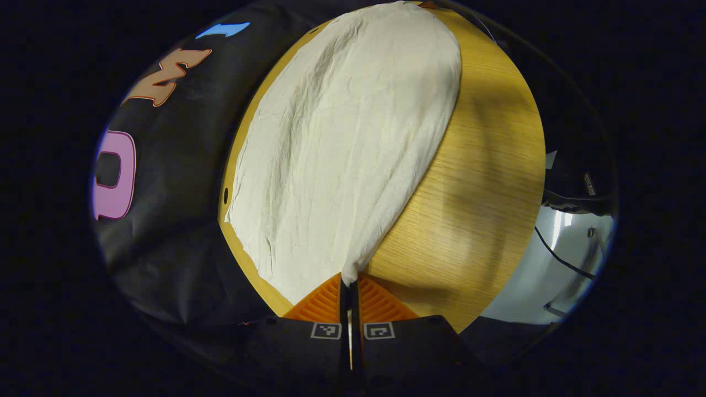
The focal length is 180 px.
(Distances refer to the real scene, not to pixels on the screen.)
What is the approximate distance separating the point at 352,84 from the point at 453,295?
230mm

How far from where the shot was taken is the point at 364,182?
0.13 meters

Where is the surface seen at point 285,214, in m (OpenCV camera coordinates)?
(-0.076, 0.016, 0.191)

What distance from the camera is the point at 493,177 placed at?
8.0 centimetres

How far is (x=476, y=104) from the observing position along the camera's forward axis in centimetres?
8.2

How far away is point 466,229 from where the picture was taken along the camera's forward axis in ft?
0.30

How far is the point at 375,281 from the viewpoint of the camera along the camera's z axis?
128 millimetres

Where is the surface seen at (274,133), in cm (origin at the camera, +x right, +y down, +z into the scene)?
(-11.5, -11.5, 22.4)

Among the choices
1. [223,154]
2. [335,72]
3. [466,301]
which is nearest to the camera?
[466,301]

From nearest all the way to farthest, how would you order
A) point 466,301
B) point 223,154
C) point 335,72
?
point 466,301 → point 335,72 → point 223,154

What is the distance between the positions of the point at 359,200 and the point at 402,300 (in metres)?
0.10

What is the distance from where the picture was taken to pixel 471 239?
0.09m

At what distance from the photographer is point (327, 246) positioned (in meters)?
0.15

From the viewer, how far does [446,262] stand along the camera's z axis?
0.319 ft

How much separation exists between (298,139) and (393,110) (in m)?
0.12

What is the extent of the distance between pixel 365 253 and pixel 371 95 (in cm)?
15.4

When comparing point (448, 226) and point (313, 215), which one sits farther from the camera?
point (313, 215)

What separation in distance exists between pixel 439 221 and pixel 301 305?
0.344ft

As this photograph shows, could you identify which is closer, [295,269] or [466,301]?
[466,301]

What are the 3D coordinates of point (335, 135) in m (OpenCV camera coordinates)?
(-0.016, -0.070, 0.153)

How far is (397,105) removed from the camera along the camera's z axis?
0.12 meters

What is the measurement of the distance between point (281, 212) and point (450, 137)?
19.1 centimetres

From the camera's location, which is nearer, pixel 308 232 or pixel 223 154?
pixel 308 232
